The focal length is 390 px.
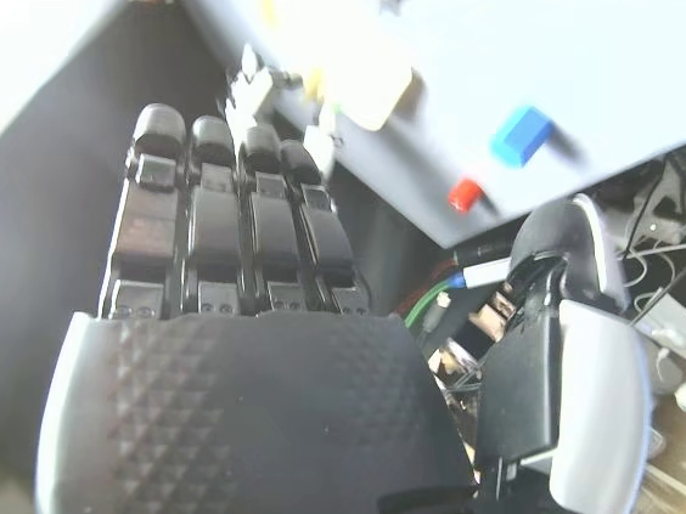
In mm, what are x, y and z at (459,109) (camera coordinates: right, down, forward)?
(109, -137, 366)

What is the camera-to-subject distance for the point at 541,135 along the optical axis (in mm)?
292

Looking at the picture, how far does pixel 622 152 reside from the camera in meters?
0.270

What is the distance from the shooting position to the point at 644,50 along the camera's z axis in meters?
0.204

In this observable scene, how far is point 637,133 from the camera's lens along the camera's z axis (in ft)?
0.811

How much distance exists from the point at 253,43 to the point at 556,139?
46.0cm

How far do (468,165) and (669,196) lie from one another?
0.500 metres

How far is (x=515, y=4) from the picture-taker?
0.236m

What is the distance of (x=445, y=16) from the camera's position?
281 mm

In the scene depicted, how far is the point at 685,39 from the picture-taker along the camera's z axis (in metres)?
0.185

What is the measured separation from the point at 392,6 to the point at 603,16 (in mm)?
162

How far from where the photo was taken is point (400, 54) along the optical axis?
1.164 feet

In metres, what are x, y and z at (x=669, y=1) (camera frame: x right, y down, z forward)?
(0.153, -0.120, 0.178)

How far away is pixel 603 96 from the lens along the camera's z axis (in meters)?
0.244

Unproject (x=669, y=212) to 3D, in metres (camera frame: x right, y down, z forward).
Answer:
(0.603, -0.084, 0.691)

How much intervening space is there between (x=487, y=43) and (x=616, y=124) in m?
0.104
